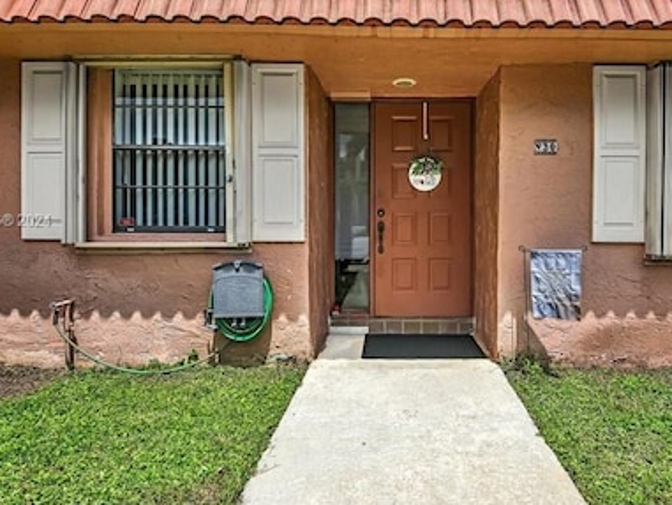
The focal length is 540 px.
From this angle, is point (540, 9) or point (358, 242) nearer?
point (540, 9)

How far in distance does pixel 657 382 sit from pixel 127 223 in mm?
4455

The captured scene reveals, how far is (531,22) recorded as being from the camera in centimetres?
336

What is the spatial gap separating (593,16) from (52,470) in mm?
4105

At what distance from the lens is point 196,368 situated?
458 cm

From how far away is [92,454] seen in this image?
3.09 m

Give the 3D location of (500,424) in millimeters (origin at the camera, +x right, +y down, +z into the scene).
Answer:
(1031, 1065, 3327)

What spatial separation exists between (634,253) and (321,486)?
10.4 feet

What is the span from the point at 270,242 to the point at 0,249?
219 centimetres

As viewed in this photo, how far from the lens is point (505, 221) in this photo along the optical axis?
14.4ft

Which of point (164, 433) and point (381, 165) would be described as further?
point (381, 165)

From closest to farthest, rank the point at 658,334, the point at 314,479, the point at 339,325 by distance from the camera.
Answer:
the point at 314,479 → the point at 658,334 → the point at 339,325

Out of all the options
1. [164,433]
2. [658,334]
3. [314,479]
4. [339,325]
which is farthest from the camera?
[339,325]

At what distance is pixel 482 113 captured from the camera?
512 centimetres

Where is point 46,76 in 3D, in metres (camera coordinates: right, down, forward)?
(-2.29, -1.42, 4.51)

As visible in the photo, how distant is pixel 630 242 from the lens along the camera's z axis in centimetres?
423

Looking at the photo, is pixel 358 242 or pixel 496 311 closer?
pixel 496 311

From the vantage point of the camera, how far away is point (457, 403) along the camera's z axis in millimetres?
3691

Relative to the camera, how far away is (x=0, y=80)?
4.60 m

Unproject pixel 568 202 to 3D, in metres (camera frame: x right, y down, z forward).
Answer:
(1.95, -0.42, 4.30)

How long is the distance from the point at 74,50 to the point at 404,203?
11.0 ft

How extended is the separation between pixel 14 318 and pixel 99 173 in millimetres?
1362

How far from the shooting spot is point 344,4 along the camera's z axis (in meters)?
3.53
